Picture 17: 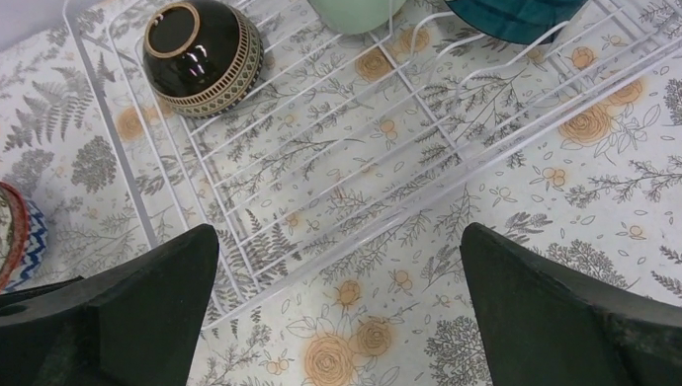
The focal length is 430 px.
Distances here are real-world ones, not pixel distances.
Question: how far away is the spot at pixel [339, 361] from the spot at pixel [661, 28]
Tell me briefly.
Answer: Around 37.4 cm.

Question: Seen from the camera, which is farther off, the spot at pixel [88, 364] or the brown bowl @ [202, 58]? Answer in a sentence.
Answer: It's the brown bowl @ [202, 58].

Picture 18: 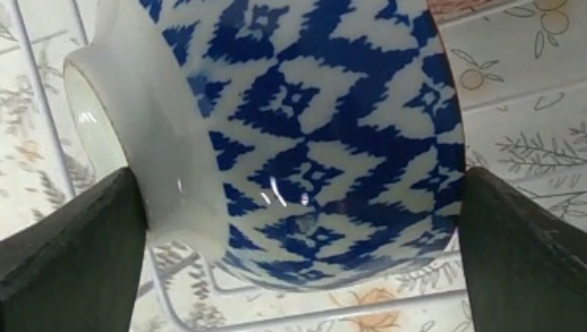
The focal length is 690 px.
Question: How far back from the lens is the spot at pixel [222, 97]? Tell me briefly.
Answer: Roughly 12.1 cm from the viewpoint.

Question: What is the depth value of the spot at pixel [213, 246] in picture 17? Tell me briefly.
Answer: About 14.7 cm.

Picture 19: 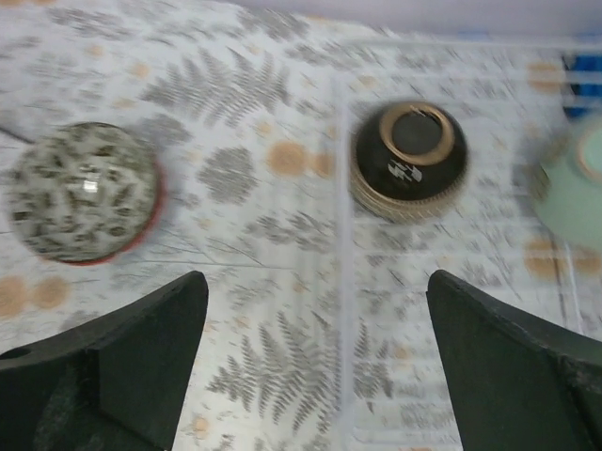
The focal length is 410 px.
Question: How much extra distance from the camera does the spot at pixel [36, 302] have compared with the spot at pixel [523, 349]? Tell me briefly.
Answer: 29.6 cm, approximately.

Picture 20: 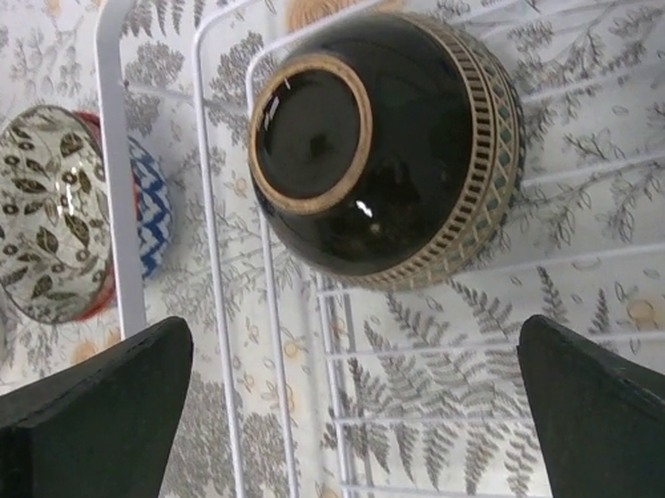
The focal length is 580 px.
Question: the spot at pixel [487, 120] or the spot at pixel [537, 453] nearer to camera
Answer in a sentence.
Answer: That would be the spot at pixel [487, 120].

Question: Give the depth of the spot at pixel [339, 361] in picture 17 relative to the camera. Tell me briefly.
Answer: Roughly 34.1 cm.

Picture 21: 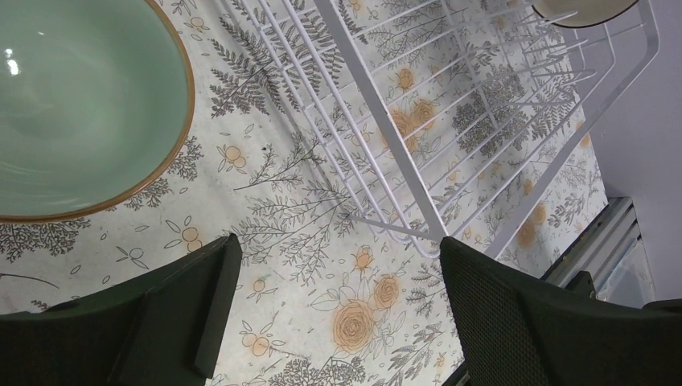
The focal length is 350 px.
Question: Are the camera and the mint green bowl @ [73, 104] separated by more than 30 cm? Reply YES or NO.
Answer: NO

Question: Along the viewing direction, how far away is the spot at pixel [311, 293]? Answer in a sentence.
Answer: I'd estimate 26.2 cm.

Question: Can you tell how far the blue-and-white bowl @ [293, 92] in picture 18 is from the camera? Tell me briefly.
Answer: Somewhere near 11.9 cm.

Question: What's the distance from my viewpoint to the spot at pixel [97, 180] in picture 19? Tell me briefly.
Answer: About 37.7 cm from the camera.

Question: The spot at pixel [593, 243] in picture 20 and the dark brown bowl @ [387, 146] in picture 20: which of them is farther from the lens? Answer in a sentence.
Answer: The farther one is the spot at pixel [593, 243] in picture 20.

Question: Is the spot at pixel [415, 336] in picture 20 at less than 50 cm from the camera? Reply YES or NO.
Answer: YES

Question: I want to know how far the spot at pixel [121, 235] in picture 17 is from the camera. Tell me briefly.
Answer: Around 41.8 cm.

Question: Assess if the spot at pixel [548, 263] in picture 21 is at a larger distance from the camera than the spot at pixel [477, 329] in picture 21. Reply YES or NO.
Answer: YES

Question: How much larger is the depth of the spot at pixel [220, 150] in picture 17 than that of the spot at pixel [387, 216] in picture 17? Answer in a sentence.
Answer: It's 5.5 cm deeper.

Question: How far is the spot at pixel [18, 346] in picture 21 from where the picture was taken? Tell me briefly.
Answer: 4.9 cm.

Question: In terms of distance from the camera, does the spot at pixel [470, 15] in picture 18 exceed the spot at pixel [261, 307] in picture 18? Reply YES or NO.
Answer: NO

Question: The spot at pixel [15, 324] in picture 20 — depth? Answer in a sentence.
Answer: I'd say 46.8 cm.

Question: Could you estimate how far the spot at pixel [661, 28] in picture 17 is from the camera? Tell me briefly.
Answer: 33.9 cm, roughly.

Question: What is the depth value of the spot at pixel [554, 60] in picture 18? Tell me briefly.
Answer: Around 25.0 cm.

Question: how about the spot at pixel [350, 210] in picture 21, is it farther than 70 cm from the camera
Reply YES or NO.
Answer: NO

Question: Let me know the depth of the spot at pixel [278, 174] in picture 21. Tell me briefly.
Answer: 25.5 cm from the camera.

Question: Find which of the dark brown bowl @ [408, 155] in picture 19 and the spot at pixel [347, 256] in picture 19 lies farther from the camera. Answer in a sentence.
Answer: The spot at pixel [347, 256] in picture 19 is further.

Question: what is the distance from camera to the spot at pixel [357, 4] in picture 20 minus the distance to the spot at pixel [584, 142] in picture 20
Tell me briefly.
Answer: About 6.1 cm further away.

